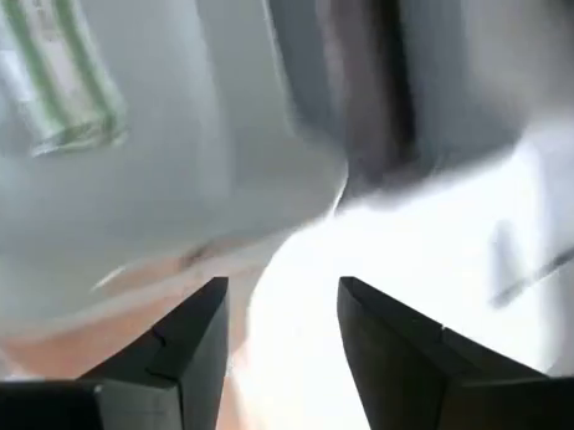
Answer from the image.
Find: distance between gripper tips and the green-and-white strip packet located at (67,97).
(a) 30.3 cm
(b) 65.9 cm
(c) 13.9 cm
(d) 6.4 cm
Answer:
(c) 13.9 cm
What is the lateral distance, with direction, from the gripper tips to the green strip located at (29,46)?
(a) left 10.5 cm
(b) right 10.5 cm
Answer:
(a) left 10.5 cm
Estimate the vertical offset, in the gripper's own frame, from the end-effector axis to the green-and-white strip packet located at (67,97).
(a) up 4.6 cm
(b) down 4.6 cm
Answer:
(a) up 4.6 cm
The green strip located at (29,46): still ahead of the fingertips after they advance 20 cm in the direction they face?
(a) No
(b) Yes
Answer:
(a) No
